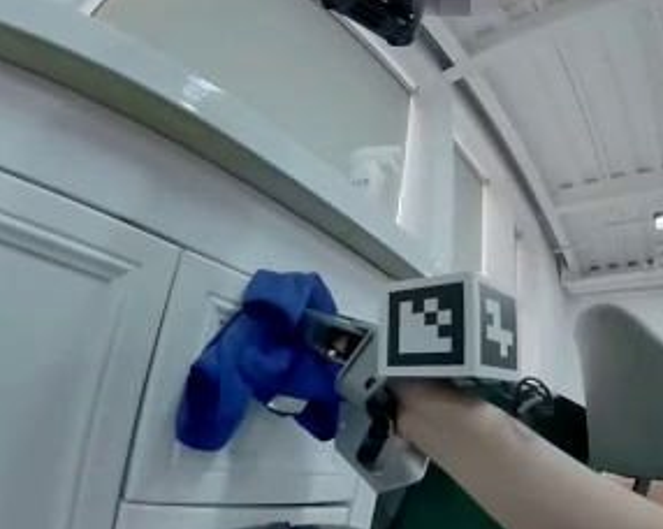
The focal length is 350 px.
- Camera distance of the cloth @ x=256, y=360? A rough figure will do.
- 0.29 metres
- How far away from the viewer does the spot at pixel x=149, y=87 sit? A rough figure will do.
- 0.27 metres
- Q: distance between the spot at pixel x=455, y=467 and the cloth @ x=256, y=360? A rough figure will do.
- 0.18 metres
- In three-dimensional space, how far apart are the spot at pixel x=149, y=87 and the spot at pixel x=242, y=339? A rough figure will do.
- 0.23 metres
